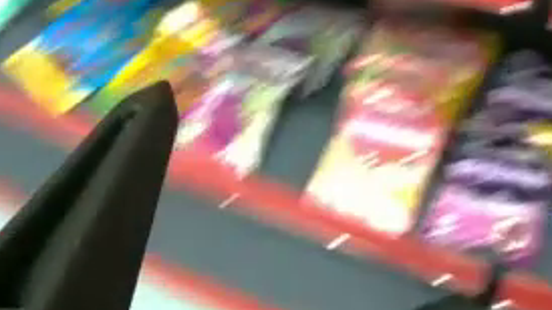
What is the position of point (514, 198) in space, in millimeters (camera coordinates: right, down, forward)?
(237, 44, 627)

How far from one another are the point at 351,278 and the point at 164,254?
317 mm

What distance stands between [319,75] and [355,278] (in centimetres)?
39.8

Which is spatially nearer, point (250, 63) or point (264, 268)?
point (250, 63)

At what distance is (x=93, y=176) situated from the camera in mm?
104

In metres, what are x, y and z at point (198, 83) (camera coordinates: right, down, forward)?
(-0.090, -0.086, 0.821)

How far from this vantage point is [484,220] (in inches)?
24.70

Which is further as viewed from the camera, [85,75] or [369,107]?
[85,75]

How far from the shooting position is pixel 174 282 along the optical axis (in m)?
1.13

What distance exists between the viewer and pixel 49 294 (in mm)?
85

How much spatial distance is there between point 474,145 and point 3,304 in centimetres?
63.3

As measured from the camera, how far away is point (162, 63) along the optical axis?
2.801 ft

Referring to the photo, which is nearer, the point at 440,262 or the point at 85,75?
the point at 440,262

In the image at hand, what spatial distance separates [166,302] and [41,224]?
1.11 m

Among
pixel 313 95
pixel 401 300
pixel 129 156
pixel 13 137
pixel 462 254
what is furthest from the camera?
pixel 13 137

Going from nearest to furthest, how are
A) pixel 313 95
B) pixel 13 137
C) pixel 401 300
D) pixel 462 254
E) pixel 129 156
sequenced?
pixel 129 156 < pixel 462 254 < pixel 313 95 < pixel 401 300 < pixel 13 137

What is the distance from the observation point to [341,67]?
2.562 ft

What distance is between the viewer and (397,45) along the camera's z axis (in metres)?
0.75

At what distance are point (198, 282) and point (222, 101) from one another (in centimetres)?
41.5

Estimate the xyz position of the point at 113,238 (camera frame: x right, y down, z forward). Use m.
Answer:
(-0.023, 0.012, 0.102)

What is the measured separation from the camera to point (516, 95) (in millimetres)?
687

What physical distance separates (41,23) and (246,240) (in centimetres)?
44.9

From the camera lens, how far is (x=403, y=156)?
67.8 cm
